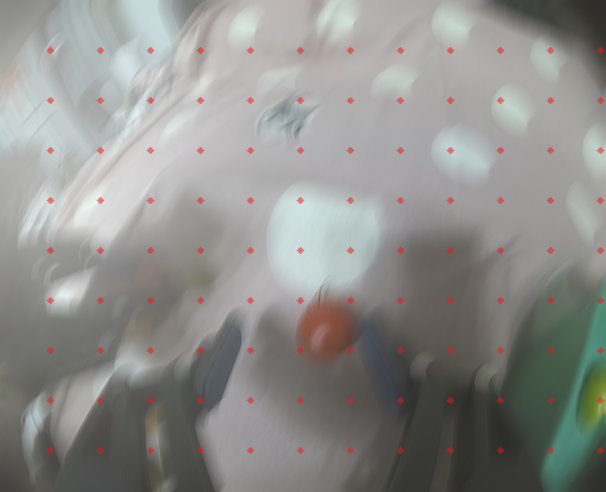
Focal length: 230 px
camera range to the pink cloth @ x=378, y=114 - 22.2 centimetres
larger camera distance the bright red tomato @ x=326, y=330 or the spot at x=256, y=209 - the spot at x=256, y=209
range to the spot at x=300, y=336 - 11.6 centimetres
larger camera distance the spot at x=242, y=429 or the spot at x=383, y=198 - the spot at x=383, y=198
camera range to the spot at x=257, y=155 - 20.5 centimetres
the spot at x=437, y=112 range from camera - 21.0 centimetres
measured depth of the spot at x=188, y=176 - 17.5 centimetres
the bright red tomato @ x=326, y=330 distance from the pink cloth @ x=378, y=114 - 24.5 centimetres
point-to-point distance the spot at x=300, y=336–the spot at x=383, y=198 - 11.5 centimetres
